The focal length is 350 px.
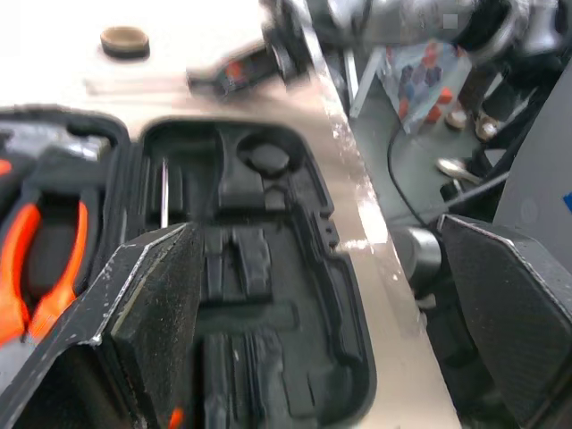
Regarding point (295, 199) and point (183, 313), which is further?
point (295, 199)

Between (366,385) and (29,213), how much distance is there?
8.77 inches

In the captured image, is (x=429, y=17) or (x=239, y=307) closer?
(x=239, y=307)

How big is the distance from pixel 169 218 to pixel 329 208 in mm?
114

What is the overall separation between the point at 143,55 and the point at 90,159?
18.8 cm

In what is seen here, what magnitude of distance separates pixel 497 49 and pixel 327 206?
22.1 centimetres

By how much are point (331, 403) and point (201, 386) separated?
6.9cm

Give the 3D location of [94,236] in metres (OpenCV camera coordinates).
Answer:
(-0.116, 0.013, 0.213)

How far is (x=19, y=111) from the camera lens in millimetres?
265

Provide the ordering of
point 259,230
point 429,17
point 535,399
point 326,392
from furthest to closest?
point 429,17
point 259,230
point 326,392
point 535,399

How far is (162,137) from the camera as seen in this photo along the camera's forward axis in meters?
0.284

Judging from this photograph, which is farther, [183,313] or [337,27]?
[337,27]

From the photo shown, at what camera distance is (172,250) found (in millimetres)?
77

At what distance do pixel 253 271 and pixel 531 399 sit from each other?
0.173m

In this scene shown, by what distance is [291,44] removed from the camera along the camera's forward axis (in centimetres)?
31.1

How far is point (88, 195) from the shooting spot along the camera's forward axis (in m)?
0.231

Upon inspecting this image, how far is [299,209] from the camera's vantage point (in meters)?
0.267

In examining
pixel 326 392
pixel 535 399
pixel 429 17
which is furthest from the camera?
pixel 429 17

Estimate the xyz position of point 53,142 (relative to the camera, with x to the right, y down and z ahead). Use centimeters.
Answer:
(-16.8, -5.2, 25.2)

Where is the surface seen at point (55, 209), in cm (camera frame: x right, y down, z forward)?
(-15.2, -0.4, 23.1)

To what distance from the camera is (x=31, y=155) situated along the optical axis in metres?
0.245

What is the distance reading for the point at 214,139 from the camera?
304 millimetres

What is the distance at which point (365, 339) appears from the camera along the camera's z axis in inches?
8.11
